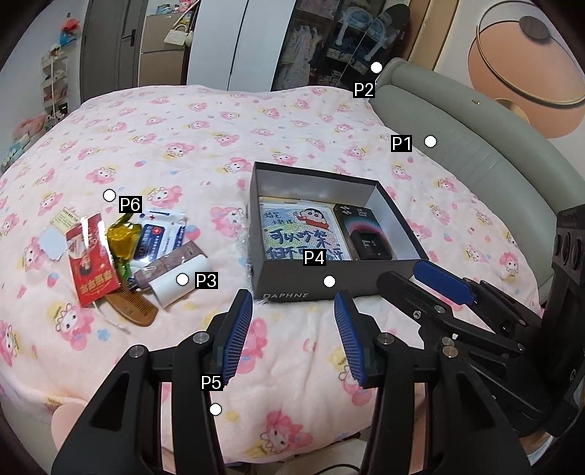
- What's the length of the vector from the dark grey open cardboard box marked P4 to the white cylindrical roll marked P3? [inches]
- Just about 8.6 in.
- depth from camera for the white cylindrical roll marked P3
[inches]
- It's roughly 11.8 in from the lens.
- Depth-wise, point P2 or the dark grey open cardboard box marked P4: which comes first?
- It looks like the dark grey open cardboard box marked P4 is nearer.
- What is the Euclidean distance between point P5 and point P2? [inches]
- roughly 98.7 in
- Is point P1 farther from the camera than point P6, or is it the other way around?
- Point P1, I'd say.
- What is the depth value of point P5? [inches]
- The depth is 8.4 in.
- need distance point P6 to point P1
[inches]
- Looks like 48.1 in.
